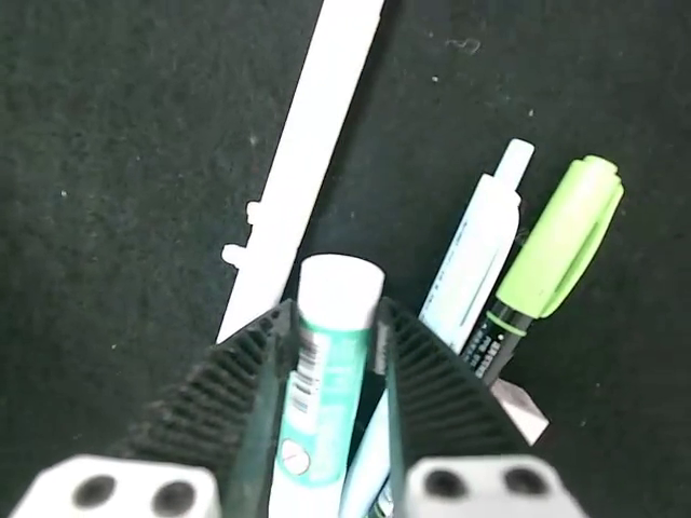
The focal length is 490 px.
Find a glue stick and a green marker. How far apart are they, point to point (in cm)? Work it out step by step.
Glue stick: pixel (339, 290), depth ≈ 12.0 cm
Green marker: pixel (565, 240), depth ≈ 12.0 cm
Difference across the image ≈ 5.7 cm
Depth difference = 12.0 - 12.0 = 0.0 cm
Distance = √(difference across the image² + depth difference²) = √(5.7² + 0.0²) = 5.7 cm
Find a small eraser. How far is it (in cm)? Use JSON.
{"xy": [524, 412], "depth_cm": 13.5}
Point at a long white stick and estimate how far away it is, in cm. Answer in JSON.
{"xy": [347, 24], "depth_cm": 11.4}
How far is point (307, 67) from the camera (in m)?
0.117
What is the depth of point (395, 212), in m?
0.129
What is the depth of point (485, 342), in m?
0.130
